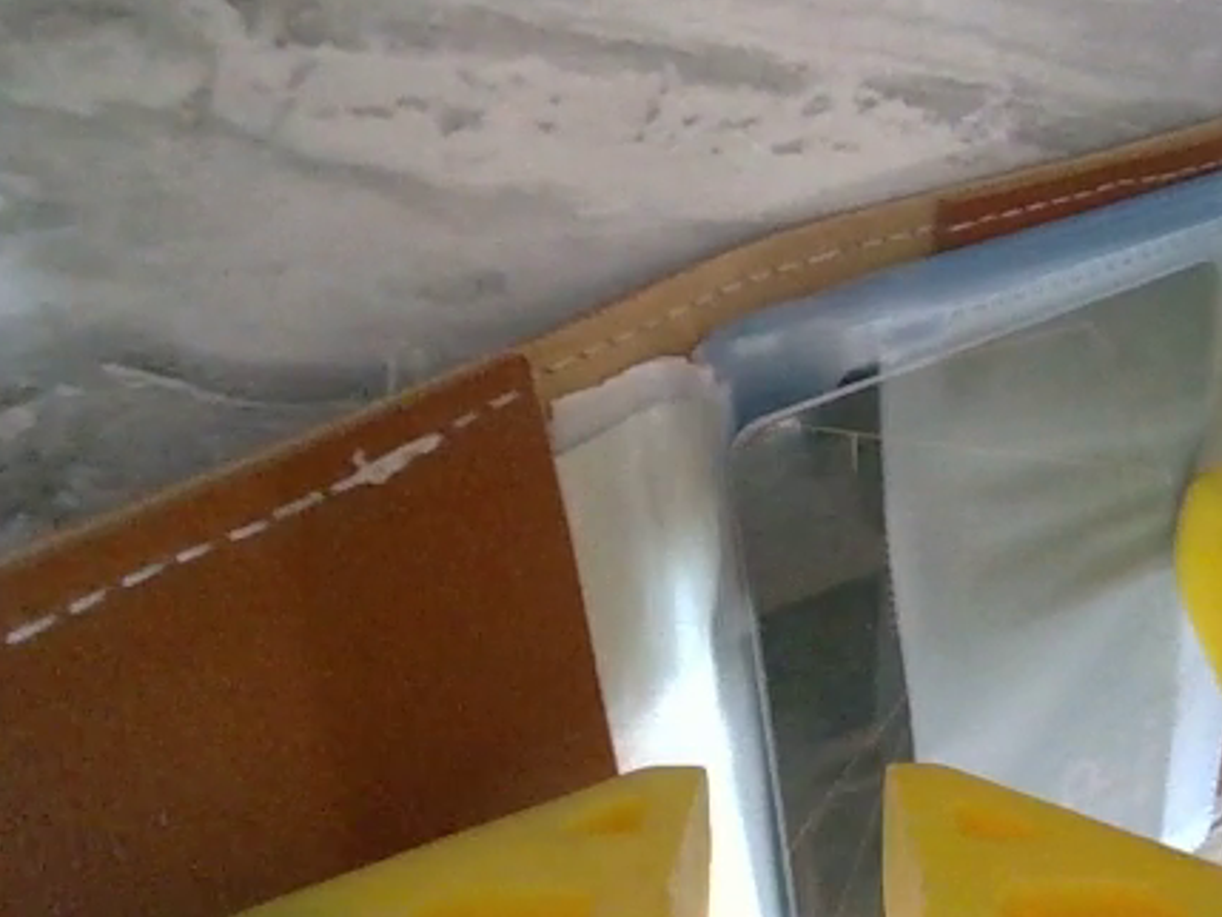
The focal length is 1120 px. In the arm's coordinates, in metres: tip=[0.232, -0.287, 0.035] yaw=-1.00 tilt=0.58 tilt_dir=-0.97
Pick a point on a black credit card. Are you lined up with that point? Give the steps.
Black credit card: at (824, 662)
Going straight down, the gripper lands at: (745, 768)
Gap right in the image ≈ 0.008 m
Gap up in the image ≈ 0.009 m
Image right, in the arm's axes = (cos(yaw), sin(yaw)) = (cos(-1.00), sin(-1.00)) = (0.540, -0.841)
Image up, in the arm's axes = (-sin(yaw), cos(yaw)) = (0.841, 0.540)
Move = gap right · image right + gap up · image up = 0.008 · (0.540, -0.841) + 0.009 · (0.841, 0.540) = (0.012, -0.002) m
Goal = tip + move = (0.232, -0.287) + (0.012, -0.002) = (0.244, -0.289) m
Length of the move = √(0.012² + (-0.002)²) = 0.012 m
Lined up (within 0.02 m)? 0.012 < 0.02, so yes
